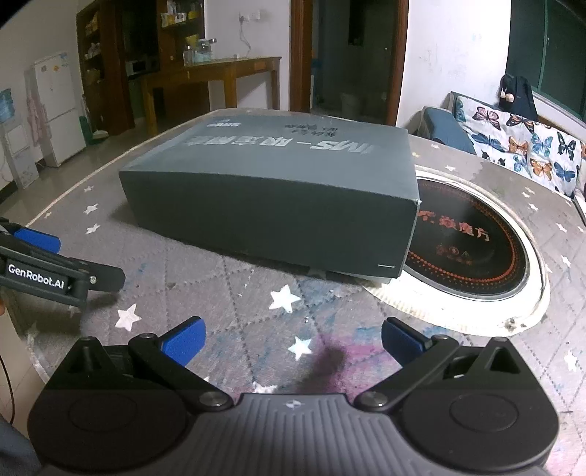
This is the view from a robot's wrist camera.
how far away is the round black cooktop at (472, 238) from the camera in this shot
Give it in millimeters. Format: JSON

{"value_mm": 262}

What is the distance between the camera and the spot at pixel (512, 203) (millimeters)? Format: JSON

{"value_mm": 323}

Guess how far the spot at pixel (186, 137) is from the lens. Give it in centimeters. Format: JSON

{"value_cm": 27.6}

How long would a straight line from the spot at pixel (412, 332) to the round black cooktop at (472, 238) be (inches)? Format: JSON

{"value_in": 9.2}

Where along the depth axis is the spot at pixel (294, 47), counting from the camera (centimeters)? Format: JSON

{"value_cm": 158.9}

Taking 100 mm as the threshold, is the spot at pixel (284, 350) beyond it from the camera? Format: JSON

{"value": true}

